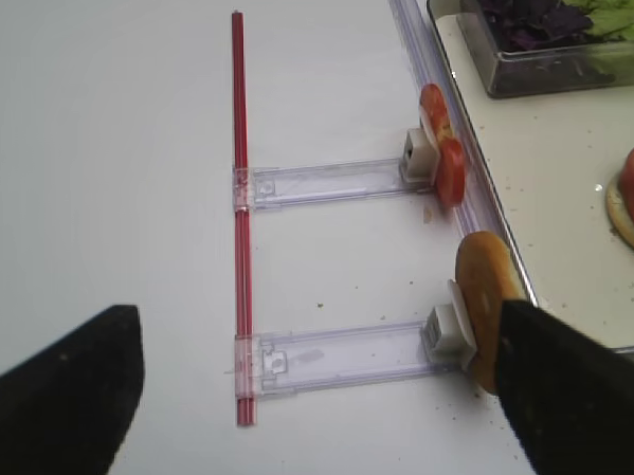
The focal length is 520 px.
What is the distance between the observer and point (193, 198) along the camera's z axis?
0.403 metres

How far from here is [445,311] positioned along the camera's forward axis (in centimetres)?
30.1

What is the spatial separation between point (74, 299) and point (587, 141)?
40.7cm

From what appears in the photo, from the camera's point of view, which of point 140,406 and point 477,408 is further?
point 477,408

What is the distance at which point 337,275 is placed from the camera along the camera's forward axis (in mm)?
364

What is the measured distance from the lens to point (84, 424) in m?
0.081

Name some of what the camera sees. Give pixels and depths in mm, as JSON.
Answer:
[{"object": "tray stand tomato slices", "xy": [442, 159], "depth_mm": 353}]

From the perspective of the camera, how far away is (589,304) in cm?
34.6

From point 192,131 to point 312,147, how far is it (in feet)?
0.345

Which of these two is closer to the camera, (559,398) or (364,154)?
(559,398)

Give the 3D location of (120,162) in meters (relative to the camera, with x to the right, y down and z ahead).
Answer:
(-0.161, -0.062, 0.424)

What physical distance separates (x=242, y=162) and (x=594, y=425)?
0.369 m

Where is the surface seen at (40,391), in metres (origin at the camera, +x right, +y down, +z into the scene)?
(-0.042, 0.023, 0.080)

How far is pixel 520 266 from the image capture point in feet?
1.134

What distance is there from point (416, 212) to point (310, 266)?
3.58 inches

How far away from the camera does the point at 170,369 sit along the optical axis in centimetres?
33.3

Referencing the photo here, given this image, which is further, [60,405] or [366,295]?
[366,295]

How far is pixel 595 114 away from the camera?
0.433 metres
